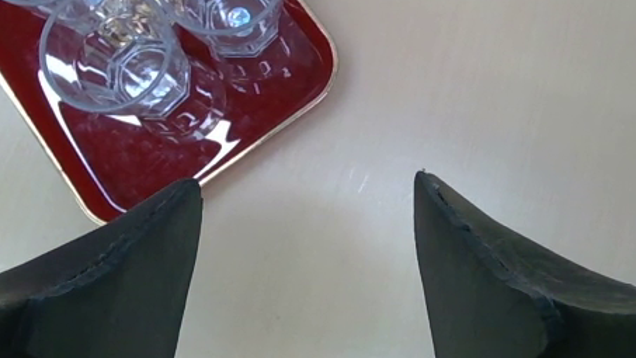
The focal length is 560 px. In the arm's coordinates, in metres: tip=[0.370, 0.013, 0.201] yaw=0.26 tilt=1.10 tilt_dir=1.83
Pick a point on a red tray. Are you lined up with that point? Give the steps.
Red tray: at (113, 162)
Where the gripper would land, going straight down: (318, 220)
Gap right in the image ≈ -0.117 m
Gap up in the image ≈ 0.033 m
Image right, in the arm's axes = (cos(yaw), sin(yaw)) = (cos(0.26), sin(0.26)) = (0.966, 0.257)
Image up, in the arm's axes = (-sin(yaw), cos(yaw)) = (-0.257, 0.966)
Move = gap right × image right + gap up × image up = -0.117 × (0.966, 0.257) + 0.033 × (-0.257, 0.966) = (-0.122, 0.002) m
Goal = tip + move = (0.370, 0.013) + (-0.122, 0.002) = (0.248, 0.015) m
Distance to move = √((-0.122)² + 0.002²) = 0.122 m
Lined up (within 0.02 m)? 0.122 ≥ 0.02, so no
